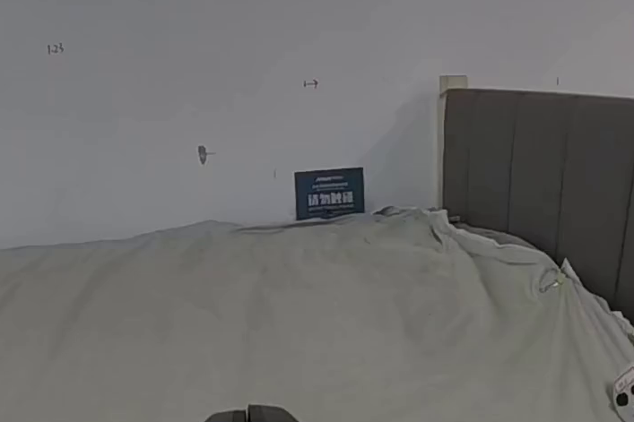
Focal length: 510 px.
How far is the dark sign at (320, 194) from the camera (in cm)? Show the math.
Real size ≈ 17.5 cm
Opposite edges: (295, 196), (363, 191)
Size in the image = √((363 - 295)² + (196 - 191)²) = 68 px
Distance from the camera = focal length × real size / size in the image = 510 × 17.5 / 68 = 131.2 cm
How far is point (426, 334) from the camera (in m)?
0.609
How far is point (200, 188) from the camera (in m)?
1.230
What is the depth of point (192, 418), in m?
0.492
